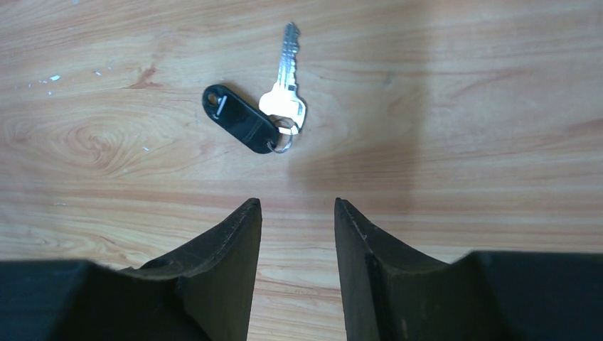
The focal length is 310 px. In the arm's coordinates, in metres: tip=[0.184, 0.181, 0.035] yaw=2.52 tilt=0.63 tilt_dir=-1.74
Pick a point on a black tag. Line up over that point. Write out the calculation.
Black tag: pixel (244, 121)
Spot straight below the gripper: (301, 188)
Gap right in the picture ~ -0.029 m
Gap up in the picture ~ 0.037 m
Picture right, in the arm's axes = (cos(yaw), sin(yaw)) = (cos(2.52), sin(2.52)) = (-0.813, 0.582)
Picture up, in the arm's axes = (-sin(yaw), cos(yaw)) = (-0.582, -0.813)
Move = gap right * picture right + gap up * picture up = -0.029 * (-0.813, 0.582) + 0.037 * (-0.582, -0.813) = (0.002, -0.047) m
Goal = tip + move = (0.184, 0.181) + (0.002, -0.047) = (0.186, 0.134) m
Length of the move = sqrt(0.002**2 + (-0.047)**2) = 0.047 m
Lined up to begin with (within 0.02 m)? 0.047 >= 0.02, so no
